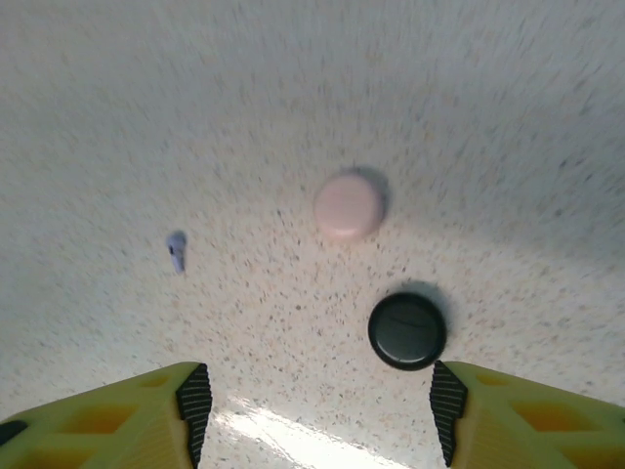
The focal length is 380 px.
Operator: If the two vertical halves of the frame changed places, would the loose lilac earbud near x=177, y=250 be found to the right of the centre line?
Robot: yes
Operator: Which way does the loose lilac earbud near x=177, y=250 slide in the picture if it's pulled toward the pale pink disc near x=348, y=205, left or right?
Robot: right
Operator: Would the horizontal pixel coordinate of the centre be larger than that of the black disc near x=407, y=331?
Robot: no
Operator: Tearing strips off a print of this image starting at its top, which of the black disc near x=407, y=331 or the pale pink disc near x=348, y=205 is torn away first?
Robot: the pale pink disc
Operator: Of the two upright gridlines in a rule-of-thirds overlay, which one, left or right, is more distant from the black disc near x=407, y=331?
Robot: left
